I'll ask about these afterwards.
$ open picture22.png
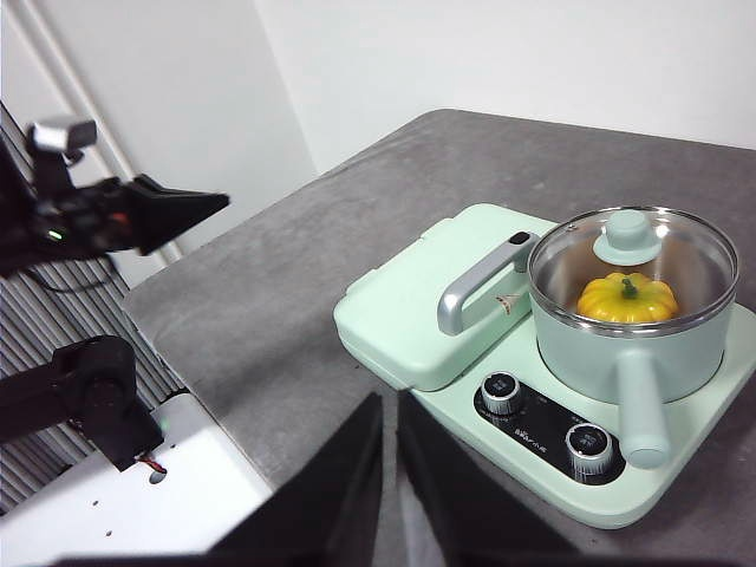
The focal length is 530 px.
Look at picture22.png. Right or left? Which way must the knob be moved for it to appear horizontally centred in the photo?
Left

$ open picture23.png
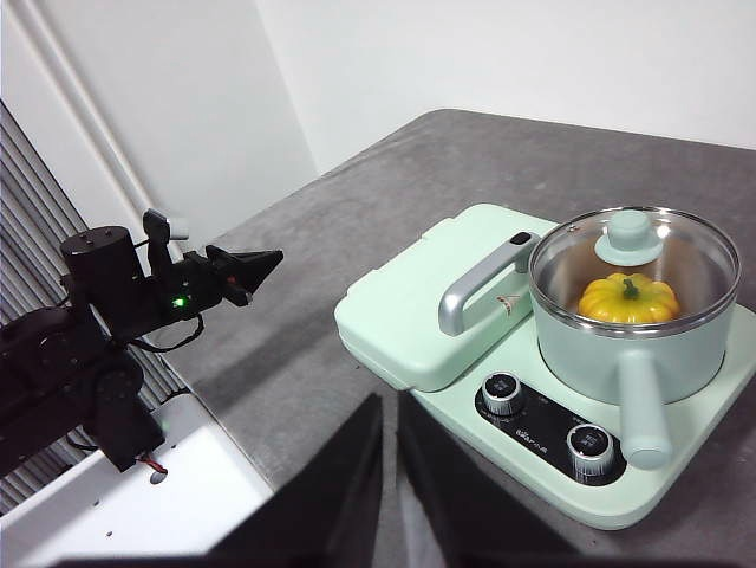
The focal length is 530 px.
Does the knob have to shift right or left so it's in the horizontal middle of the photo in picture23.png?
Left

